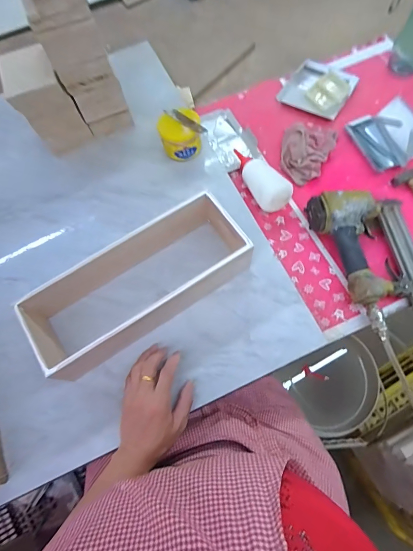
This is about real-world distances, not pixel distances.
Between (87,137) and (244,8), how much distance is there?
22.97 inches

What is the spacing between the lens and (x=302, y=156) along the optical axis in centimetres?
63.4

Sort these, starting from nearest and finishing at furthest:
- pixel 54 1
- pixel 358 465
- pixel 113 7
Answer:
pixel 54 1, pixel 113 7, pixel 358 465

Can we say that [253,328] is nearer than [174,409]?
No

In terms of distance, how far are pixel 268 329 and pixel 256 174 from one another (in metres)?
0.280

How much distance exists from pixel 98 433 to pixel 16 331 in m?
0.231

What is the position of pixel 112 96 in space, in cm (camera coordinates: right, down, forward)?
(-17.8, -34.0, 62.2)

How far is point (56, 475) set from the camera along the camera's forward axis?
0.470 metres

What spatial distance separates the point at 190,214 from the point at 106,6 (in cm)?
73.5

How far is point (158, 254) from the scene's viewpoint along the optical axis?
1.868 feet

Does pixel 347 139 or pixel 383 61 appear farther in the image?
pixel 383 61

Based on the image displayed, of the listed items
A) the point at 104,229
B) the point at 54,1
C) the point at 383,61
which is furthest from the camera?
the point at 383,61

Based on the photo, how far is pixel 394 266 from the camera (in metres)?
0.545

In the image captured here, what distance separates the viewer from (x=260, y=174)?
0.594 metres

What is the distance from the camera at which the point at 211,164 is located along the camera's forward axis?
0.662 meters

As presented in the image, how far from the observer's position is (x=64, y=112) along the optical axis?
600mm

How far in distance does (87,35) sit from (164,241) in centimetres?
33.8

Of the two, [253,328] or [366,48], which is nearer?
[253,328]

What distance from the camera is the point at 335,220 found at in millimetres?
542

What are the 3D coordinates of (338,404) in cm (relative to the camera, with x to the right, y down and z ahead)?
(41.9, 40.9, 103.8)

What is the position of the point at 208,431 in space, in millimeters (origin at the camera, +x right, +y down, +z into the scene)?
(3, 238, 501)

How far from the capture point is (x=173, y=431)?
451 mm

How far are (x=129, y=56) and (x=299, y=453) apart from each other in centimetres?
87.0
